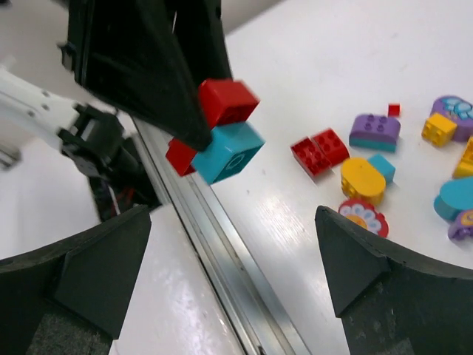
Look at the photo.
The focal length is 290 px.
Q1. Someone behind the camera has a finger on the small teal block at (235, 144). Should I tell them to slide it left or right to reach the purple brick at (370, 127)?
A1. right

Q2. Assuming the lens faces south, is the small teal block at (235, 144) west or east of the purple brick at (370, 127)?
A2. east

